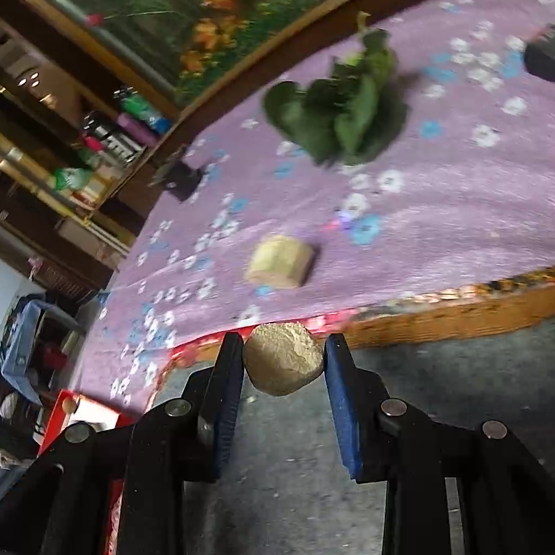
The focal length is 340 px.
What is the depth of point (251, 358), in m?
0.114
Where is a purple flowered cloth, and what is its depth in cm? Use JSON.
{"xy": [507, 171], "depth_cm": 16.2}
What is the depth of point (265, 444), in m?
0.175
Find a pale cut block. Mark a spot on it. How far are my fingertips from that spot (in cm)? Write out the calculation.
Where the fingertips would meet: pixel (280, 351), depth ~ 12.9 cm
Pale cut block: pixel (282, 357), depth ~ 11.4 cm
Ahead = object depth - fingertip depth = 11.4 - 12.9 = -1.5 cm
Right of the fingertips ~ 0.1 cm
Down from the fingertips ~ -0.2 cm
Straight-line distance = sqrt(ahead**2 + right**2 + down**2) = sqrt((-1.5)**2 + 0.1**2 + (-0.2)**2) = 1.5 cm
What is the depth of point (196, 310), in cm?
31.6
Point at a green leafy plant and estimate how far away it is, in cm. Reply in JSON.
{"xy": [349, 115], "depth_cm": 25.7}
